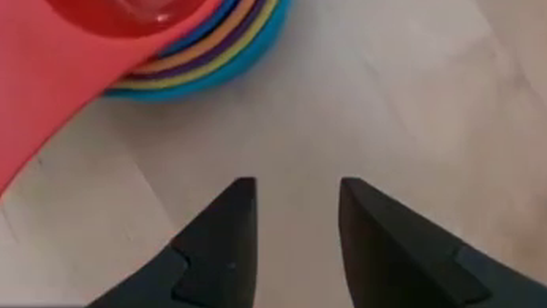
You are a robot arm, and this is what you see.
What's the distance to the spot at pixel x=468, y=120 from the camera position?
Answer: 18.7 cm from the camera.
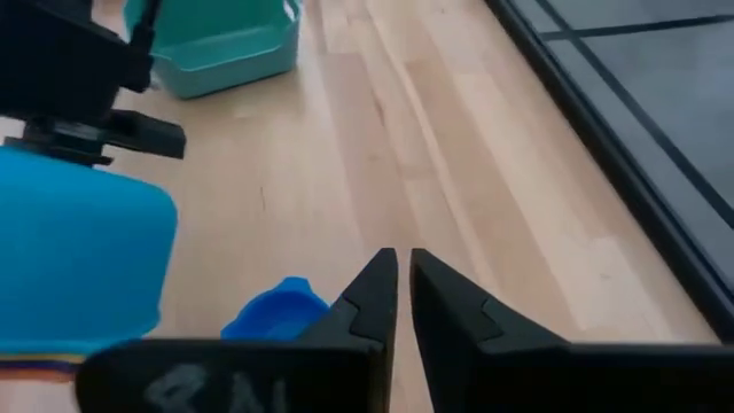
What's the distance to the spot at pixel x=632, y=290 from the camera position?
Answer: 28.4 cm from the camera.
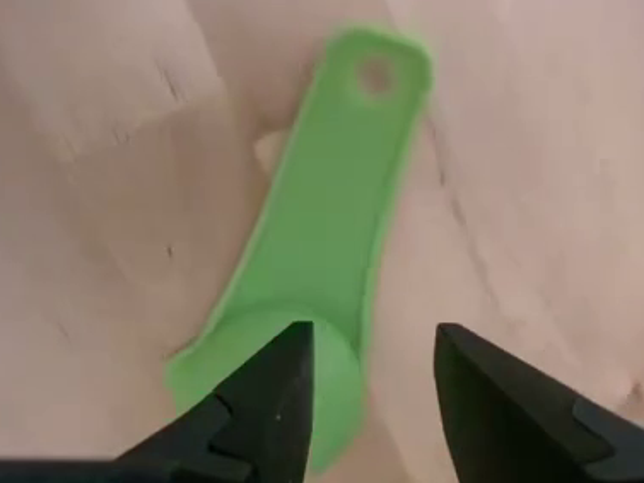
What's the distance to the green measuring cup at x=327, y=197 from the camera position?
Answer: 15.3 cm from the camera.
